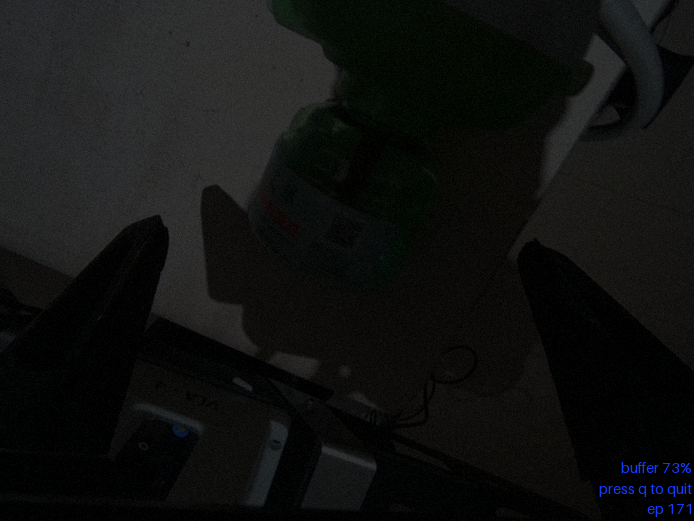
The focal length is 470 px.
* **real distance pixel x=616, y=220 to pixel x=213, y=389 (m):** 0.81
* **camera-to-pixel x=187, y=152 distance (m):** 0.16
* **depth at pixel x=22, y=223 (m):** 0.17
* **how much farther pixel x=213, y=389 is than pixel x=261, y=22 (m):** 0.29
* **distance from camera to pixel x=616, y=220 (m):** 0.91
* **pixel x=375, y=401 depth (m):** 0.19
